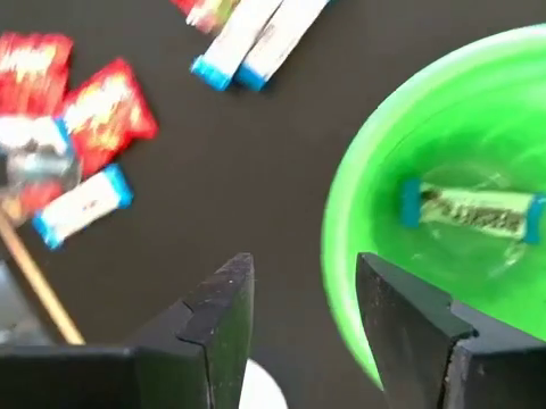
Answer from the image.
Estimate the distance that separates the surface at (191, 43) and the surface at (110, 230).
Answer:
181 millimeters
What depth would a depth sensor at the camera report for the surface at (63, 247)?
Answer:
355 millimeters
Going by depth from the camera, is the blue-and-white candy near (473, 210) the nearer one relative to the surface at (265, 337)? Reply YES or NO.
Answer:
YES
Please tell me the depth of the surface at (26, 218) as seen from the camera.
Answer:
355 millimeters
